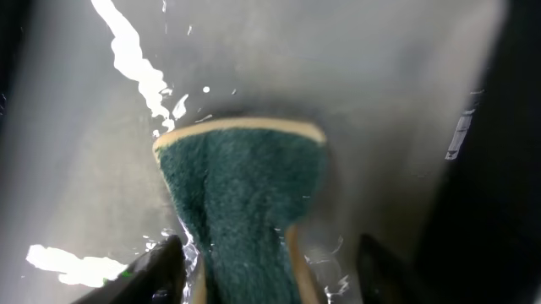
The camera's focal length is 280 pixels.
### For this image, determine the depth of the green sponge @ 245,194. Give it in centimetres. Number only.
9.2

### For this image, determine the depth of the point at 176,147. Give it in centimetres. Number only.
9.2

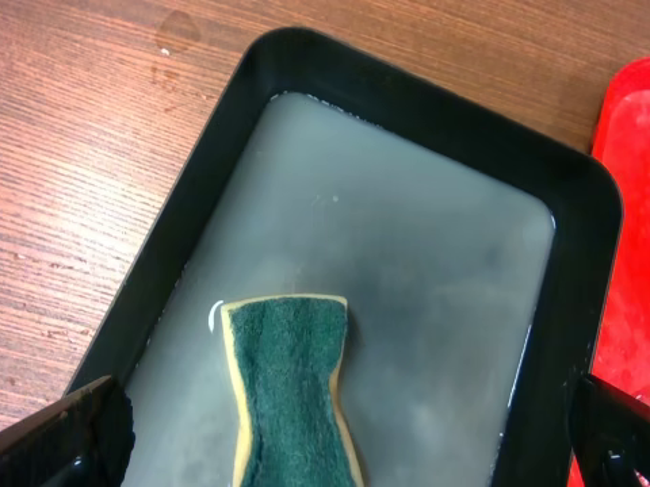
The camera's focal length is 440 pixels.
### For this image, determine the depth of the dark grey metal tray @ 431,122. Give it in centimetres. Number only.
21.8

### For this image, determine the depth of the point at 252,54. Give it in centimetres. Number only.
19.4

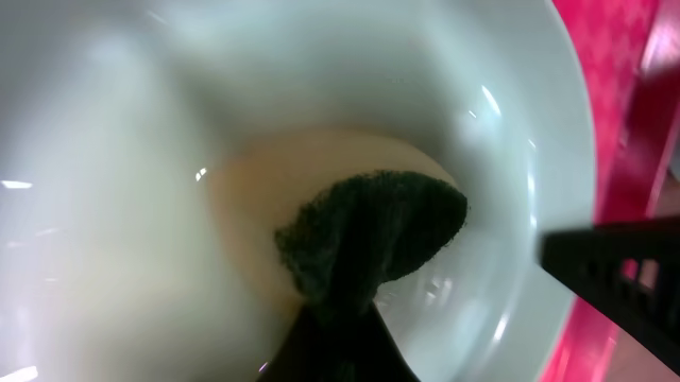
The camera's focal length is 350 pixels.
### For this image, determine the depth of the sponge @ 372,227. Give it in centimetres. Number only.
7.8

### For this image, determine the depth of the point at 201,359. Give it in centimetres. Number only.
8.9

